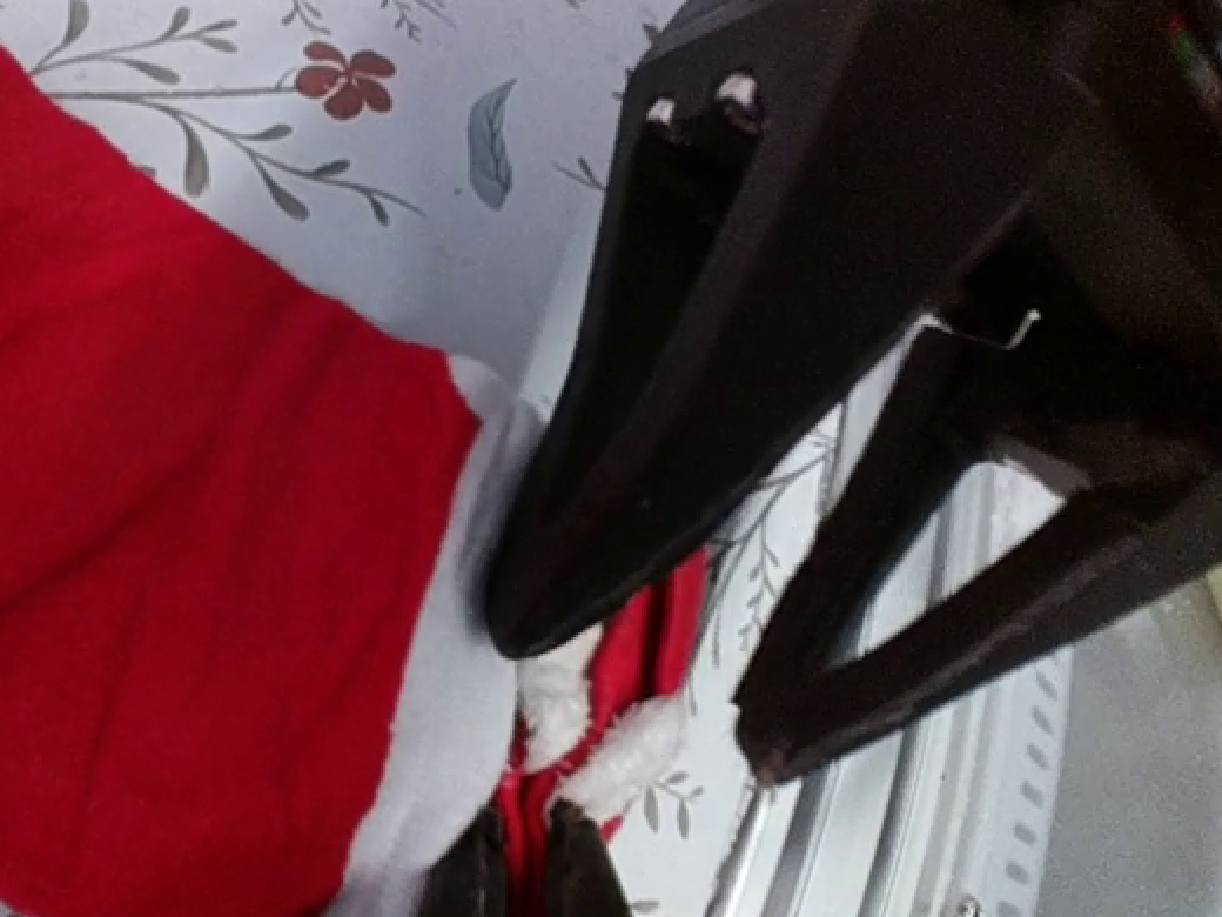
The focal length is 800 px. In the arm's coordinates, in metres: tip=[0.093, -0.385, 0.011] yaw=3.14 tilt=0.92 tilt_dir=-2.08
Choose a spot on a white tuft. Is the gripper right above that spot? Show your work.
White tuft: at (635, 753)
Going straight down, the gripper lands at: (524, 848)
Gap right in the image ≈ 0.009 m
Gap up in the image ≈ 0.013 m
Image right, in the arm's axes = (cos(yaw), sin(yaw)) = (cos(3.14), sin(3.14)) = (-1.000, 0.002)
Image up, in the arm's axes = (-sin(yaw), cos(yaw)) = (-0.002, -1.000)
Move = gap right × image right + gap up × image up = 0.009 × (-1.000, 0.002) + 0.013 × (-0.002, -1.000) = (-0.009, -0.013) m
New position = tip + move = (0.093, -0.385) + (-0.009, -0.013) = (0.084, -0.398) m
Distance to move = √((-0.009)² + (-0.013)²) = 0.016 m
Lined up (within 0.02 m)? 0.016 < 0.02, so yes
